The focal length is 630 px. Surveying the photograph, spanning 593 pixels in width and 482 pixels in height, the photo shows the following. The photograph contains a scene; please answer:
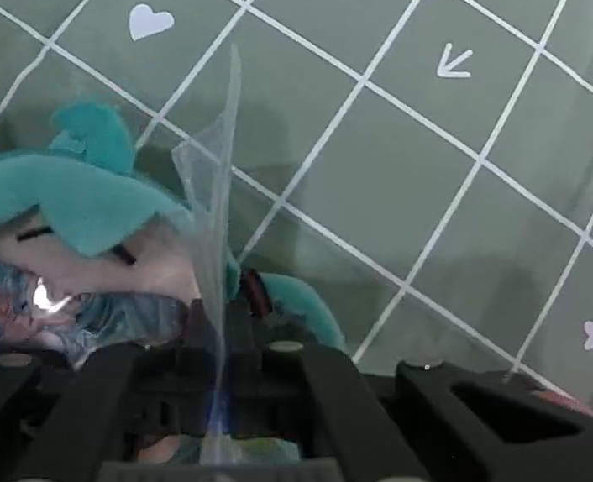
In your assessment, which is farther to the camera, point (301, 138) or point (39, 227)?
point (301, 138)

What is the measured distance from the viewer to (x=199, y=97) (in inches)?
7.64

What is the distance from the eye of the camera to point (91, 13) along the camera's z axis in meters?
0.194

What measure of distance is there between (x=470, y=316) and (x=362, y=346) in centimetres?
3.6

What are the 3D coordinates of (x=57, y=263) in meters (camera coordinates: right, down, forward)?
(-0.055, 0.006, 0.139)

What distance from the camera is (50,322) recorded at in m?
0.138

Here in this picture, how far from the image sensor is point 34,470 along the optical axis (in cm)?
6.4

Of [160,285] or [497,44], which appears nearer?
[160,285]

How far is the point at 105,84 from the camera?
0.632 ft

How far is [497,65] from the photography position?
203mm

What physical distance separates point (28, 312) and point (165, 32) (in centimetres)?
10.6

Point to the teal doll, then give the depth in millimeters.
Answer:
(29, 205), 139 millimeters

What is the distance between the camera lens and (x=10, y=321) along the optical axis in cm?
13.7

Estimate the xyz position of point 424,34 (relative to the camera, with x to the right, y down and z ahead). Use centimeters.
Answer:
(4.4, -6.8, 20.2)

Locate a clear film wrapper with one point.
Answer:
[218, 188]

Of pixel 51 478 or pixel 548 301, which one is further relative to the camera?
pixel 548 301

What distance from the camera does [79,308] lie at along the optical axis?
140mm

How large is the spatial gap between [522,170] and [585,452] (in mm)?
142

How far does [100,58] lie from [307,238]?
0.294ft
